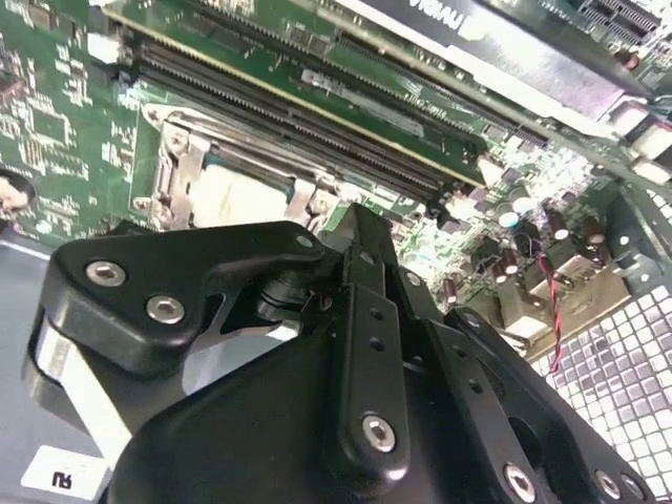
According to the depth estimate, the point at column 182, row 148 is 18 centimeters from the camera.
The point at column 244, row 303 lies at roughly 11 centimeters from the camera.
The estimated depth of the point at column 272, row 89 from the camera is 13 centimeters.
